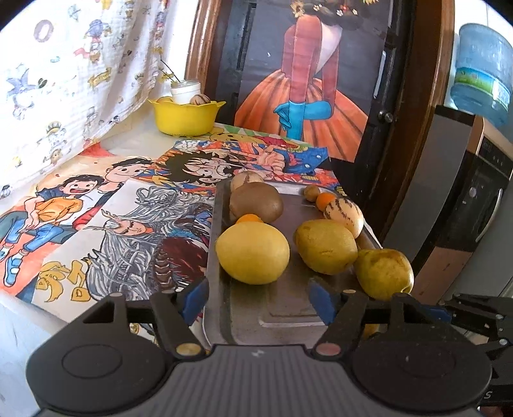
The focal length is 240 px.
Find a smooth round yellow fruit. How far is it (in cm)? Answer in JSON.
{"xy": [253, 251], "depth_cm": 18.1}
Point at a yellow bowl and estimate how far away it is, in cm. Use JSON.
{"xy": [175, 119], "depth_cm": 54.3}
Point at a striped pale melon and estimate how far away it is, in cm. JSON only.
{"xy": [342, 210], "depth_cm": 27.3}
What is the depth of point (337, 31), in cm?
73.0
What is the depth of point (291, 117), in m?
0.95
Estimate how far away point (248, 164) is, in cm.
48.7
